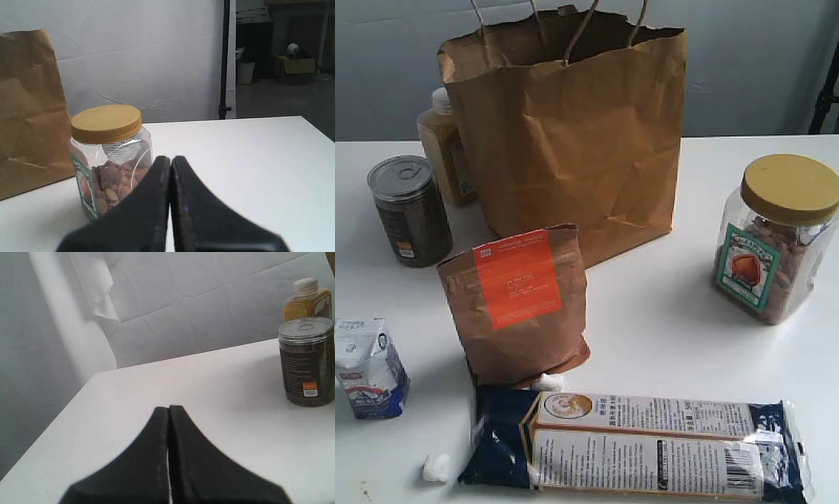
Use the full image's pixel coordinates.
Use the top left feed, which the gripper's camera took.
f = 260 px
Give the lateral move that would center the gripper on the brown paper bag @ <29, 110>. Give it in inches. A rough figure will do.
Something like 9 inches to the left.

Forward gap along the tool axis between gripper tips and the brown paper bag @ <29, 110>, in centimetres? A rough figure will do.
31 centimetres.

